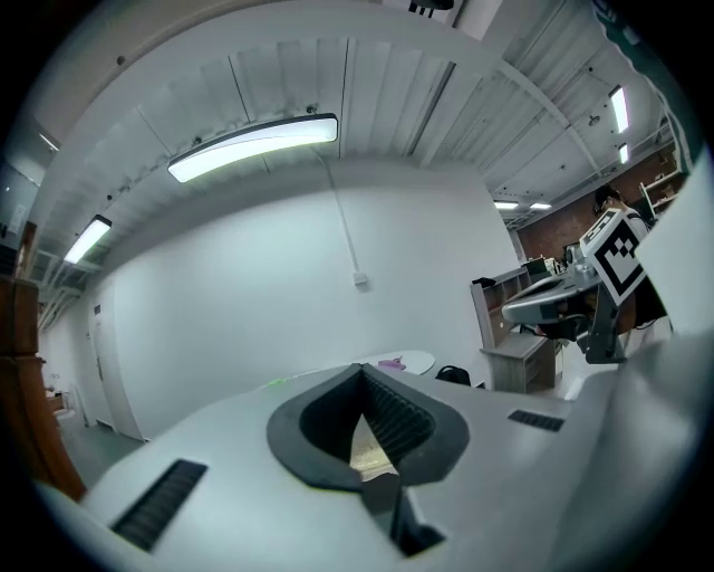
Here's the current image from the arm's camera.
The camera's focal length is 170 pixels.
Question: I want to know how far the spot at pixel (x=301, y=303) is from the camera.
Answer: Roughly 1.180 m.

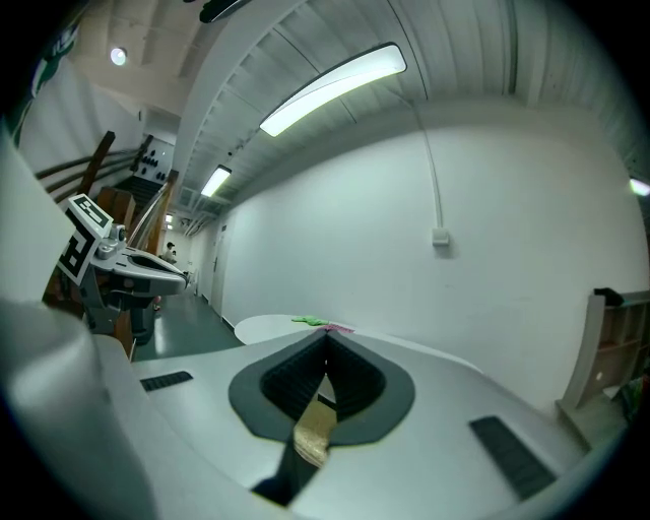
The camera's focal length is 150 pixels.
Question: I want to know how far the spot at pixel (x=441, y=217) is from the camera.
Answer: Roughly 0.745 m.

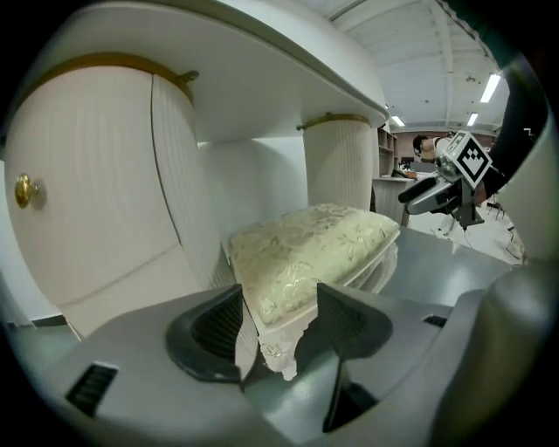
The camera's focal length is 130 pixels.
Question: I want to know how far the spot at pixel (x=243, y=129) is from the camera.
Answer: Roughly 0.423 m.

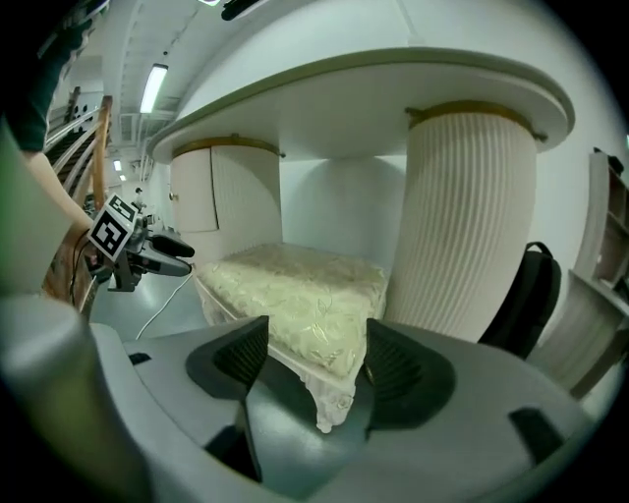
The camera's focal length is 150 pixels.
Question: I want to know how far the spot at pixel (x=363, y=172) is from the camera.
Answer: Roughly 0.591 m.

